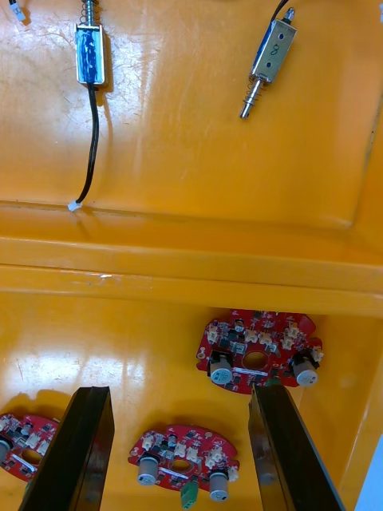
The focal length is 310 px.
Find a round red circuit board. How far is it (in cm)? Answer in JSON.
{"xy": [197, 453], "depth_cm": 25.7}
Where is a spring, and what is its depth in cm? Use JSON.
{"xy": [91, 13], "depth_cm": 17.3}
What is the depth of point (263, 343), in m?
0.23
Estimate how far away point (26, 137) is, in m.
0.20
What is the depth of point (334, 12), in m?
0.18
